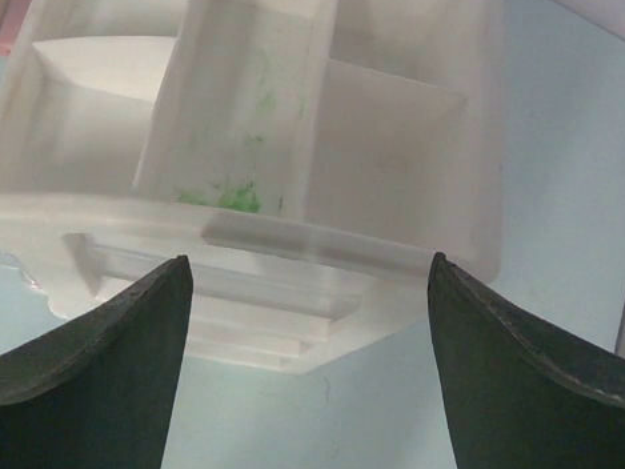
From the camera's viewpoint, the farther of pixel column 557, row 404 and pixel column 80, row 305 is pixel column 80, row 305.
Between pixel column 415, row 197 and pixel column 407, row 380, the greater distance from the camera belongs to pixel column 407, row 380.
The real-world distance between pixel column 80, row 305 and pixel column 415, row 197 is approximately 16.3 centimeters.
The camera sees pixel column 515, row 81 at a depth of 55.0 centimeters.
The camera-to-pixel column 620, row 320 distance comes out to 49.8 centimeters.
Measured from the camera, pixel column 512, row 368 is 8.9 centimeters away.
